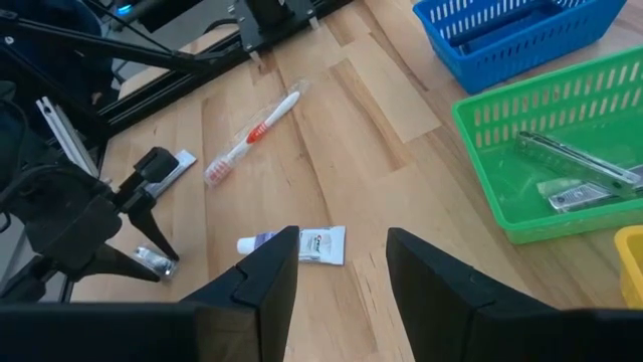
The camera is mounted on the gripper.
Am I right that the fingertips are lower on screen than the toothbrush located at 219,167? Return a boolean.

true

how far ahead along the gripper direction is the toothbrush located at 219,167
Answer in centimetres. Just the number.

28.1

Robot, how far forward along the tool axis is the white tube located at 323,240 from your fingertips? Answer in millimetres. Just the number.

157

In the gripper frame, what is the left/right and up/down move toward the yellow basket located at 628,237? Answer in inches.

5.8 to the right; 1.1 down

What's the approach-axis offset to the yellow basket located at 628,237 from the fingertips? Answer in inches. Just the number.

1.9

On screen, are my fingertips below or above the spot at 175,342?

above

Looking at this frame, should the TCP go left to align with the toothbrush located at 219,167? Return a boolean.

true

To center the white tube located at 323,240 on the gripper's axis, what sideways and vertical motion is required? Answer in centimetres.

0.7 to the left; 9.4 down

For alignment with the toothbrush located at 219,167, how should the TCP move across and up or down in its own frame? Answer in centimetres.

13.2 to the left; 6.6 down

